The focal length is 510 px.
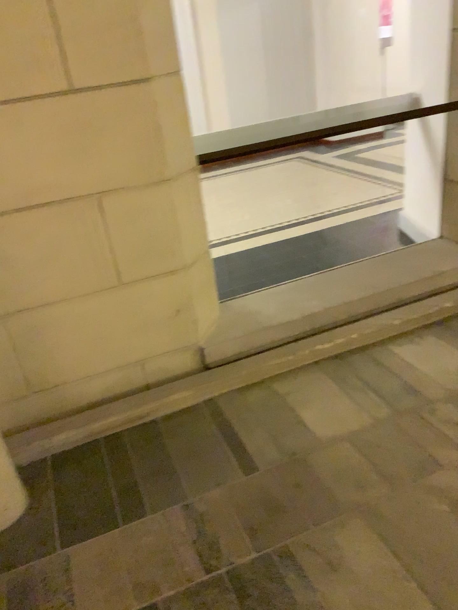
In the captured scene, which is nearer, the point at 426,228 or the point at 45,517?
the point at 45,517

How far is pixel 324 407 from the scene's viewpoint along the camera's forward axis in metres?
2.11

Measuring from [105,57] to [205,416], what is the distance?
57.4 inches

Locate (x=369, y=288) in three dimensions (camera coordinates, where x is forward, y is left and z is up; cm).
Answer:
(274, -77, 5)

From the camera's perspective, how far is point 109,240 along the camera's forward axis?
2111 mm

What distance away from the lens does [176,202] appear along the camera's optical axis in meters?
2.14

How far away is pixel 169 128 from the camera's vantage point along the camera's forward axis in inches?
79.9

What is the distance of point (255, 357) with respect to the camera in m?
2.42

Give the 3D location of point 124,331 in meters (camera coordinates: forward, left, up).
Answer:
(2.29, 0.47, -0.15)

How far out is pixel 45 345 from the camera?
2.19 m

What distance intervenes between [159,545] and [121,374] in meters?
0.92

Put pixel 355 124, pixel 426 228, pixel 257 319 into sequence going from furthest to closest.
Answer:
1. pixel 426 228
2. pixel 355 124
3. pixel 257 319

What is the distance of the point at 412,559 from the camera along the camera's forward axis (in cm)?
146

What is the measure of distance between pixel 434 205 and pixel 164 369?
83.8 inches

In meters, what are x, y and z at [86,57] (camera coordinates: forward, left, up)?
(1.82, 0.51, 0.86)

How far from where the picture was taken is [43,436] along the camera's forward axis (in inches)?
75.5

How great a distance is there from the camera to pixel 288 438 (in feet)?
6.47

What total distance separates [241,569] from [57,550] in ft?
1.98

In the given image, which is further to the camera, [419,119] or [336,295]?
[419,119]

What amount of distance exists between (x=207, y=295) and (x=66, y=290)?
2.14 ft

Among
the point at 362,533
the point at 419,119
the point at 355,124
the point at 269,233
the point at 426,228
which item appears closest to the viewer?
the point at 362,533

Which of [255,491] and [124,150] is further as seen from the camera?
[124,150]

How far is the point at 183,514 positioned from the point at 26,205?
4.18 feet
